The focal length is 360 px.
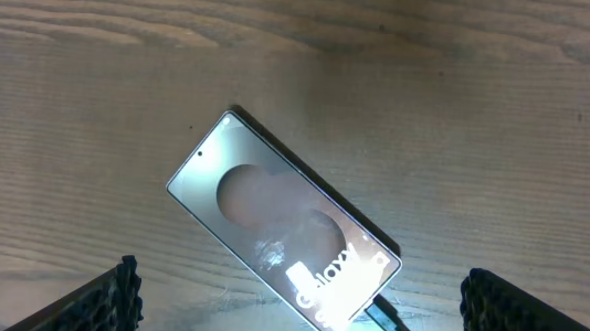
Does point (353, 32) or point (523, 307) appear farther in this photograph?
point (353, 32)

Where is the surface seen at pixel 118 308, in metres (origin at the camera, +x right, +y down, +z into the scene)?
(-0.041, 0.033, 0.085)

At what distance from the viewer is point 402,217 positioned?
0.25m

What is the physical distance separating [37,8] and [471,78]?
0.33 m

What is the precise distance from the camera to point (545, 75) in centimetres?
23.3

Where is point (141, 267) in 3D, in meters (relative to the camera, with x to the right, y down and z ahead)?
(-0.116, 0.078, 0.278)

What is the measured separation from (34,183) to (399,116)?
0.938ft

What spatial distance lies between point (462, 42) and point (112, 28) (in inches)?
10.21

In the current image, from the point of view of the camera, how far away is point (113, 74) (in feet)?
0.92

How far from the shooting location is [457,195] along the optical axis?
0.24 meters

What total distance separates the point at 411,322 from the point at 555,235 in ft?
0.37

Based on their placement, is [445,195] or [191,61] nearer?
[445,195]

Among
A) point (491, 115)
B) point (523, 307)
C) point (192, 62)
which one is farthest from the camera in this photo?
point (192, 62)

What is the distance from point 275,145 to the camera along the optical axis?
0.26m

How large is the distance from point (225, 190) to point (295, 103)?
0.261 feet

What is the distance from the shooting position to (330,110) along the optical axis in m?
0.26

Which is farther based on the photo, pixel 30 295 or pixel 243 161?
pixel 30 295

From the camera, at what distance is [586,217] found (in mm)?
230

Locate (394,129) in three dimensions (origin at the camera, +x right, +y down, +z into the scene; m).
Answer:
(0.070, -0.025, 0.248)

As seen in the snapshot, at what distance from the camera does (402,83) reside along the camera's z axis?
24.7cm

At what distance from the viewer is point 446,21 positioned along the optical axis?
0.793 feet

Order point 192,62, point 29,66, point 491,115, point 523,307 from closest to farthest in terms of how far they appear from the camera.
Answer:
1. point 523,307
2. point 491,115
3. point 192,62
4. point 29,66

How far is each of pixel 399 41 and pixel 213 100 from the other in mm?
140
